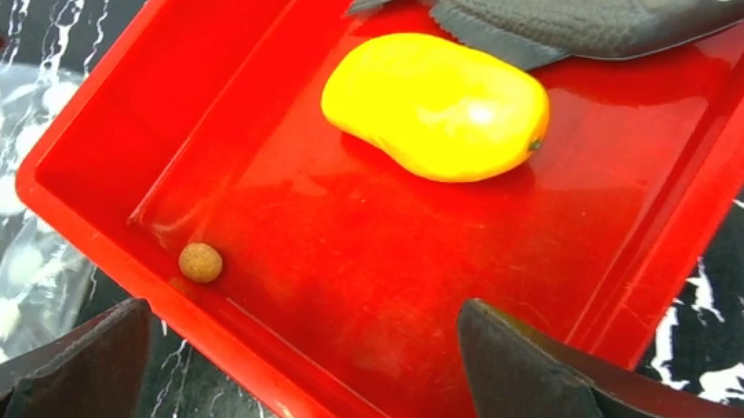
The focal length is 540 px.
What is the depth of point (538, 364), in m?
0.098
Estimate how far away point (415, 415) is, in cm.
25.6
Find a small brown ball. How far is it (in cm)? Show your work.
Location: (200, 262)
Endpoints: (184, 247), (216, 279)
Span in pixels = sqrt((216 - 184)**2 + (279 - 247)**2) = 45 px
Actual span ~ 2.5 cm
Depth = focal length * actual span / span in pixels = 540 * 2.5 / 45 = 30.0 cm
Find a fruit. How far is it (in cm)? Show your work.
Location: (434, 106)
Endpoints: (406, 170), (464, 47)
Span in pixels = sqrt((464 - 406)**2 + (170 - 47)**2) = 136 px
Actual span ~ 6.4 cm
Depth = focal length * actual span / span in pixels = 540 * 6.4 / 136 = 25.4 cm
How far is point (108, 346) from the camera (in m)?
0.119
